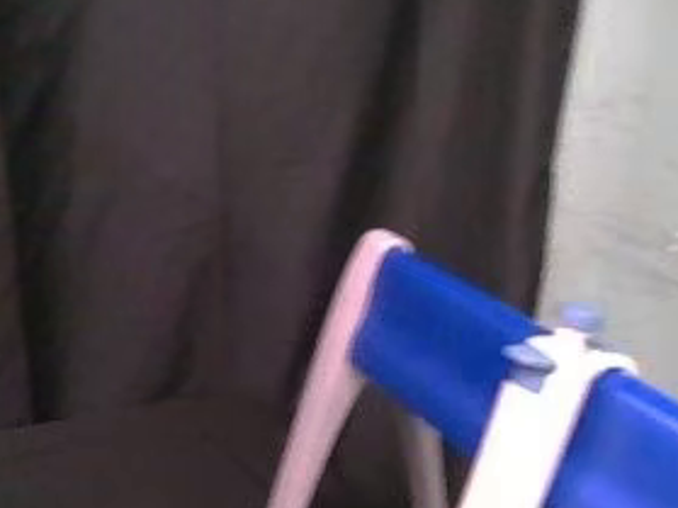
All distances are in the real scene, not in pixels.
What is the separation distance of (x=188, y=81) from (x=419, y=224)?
24.4 cm

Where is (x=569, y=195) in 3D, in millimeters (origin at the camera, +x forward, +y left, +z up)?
(942, -213, 51)

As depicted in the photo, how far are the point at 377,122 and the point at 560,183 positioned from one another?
195 mm

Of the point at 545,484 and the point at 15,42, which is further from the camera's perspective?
the point at 15,42

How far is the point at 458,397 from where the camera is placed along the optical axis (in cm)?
46.9

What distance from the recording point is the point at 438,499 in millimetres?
624

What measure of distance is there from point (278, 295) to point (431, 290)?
1.368ft

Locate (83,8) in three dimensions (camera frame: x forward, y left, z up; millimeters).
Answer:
(751, 198, 189)

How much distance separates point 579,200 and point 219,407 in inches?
15.22

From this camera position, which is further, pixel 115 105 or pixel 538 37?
pixel 538 37

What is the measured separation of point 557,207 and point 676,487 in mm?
608

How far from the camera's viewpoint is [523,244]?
2.952 ft

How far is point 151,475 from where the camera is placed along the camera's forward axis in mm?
775

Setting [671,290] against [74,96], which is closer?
[74,96]

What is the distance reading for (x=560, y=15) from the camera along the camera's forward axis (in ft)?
2.794

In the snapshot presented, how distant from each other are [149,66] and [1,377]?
0.961 feet

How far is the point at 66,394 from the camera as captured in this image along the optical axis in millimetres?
855

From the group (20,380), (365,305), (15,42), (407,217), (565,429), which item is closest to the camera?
(565,429)

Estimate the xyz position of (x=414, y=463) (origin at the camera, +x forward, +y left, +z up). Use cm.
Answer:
(61.5, -4.8, -13.5)

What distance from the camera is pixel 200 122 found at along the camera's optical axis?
819mm

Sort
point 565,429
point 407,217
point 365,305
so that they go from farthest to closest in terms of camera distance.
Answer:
point 407,217
point 365,305
point 565,429

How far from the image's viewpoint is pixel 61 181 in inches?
30.94

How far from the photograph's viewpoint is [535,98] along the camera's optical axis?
2.852ft
